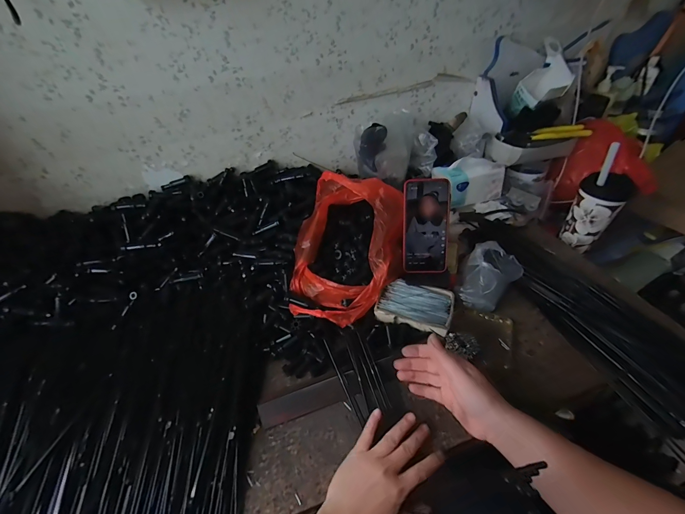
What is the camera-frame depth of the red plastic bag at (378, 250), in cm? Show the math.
Edge pixels: (343, 174), (343, 328)
Physical size parallel to the image plane ≈ 28.2 cm
Apparent size = 328 - 174 = 154 px
Focal length ≈ 310 px
Depth = focal length × physical size / apparent size = 310 × 28.2 / 154 = 56.8 cm
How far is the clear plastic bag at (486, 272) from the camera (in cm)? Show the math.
Edge pixels: (505, 251), (464, 304)
Physical size parallel to the image plane ≈ 12.3 cm
Apparent size = √((505 - 464)² + (304 - 251)²) = 67 px
Depth = focal length × physical size / apparent size = 310 × 12.3 / 67 = 56.9 cm
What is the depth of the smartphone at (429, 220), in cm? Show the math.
Edge pixels: (427, 178), (426, 273)
Physical size parallel to the image plane ≈ 16.5 cm
Apparent size = √((427 - 426)² + (273 - 178)²) = 95 px
Depth = focal length × physical size / apparent size = 310 × 16.5 / 95 = 53.8 cm
